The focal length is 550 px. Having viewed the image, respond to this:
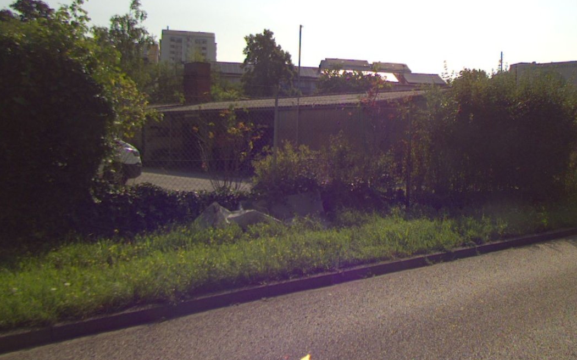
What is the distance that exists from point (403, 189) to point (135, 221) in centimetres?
533

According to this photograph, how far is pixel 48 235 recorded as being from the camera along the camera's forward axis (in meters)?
7.00

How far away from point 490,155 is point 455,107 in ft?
6.98

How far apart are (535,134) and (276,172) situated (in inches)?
257

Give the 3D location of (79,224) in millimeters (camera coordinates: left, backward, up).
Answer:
(2616, -7216, -528)

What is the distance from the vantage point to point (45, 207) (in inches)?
281

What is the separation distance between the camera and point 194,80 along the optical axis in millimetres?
35749

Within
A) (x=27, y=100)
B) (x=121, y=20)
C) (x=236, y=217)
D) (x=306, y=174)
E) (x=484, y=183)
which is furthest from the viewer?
(x=121, y=20)

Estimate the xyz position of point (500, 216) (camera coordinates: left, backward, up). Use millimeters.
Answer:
(-3591, -9013, -597)

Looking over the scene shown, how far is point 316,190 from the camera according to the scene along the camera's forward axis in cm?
927

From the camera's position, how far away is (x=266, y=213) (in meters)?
8.44

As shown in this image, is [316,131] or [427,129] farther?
[316,131]

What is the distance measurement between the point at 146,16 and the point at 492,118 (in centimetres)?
2353

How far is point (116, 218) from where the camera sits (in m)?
7.50

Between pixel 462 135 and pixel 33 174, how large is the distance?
26.5ft

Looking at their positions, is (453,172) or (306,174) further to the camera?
(453,172)

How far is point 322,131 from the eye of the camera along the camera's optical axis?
20093 mm

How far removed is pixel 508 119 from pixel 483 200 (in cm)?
183

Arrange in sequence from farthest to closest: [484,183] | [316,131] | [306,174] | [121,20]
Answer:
[121,20]
[316,131]
[484,183]
[306,174]

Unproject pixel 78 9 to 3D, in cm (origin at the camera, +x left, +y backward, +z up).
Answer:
(270, -720, 215)

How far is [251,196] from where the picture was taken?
28.7 feet

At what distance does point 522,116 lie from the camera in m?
11.6

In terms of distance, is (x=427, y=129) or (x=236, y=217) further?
(x=427, y=129)
